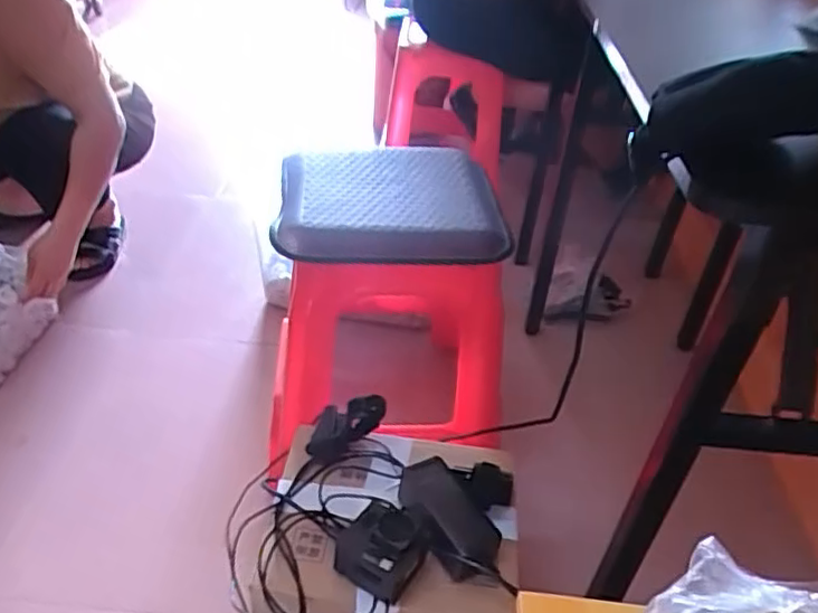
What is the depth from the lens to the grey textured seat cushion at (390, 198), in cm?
102.7
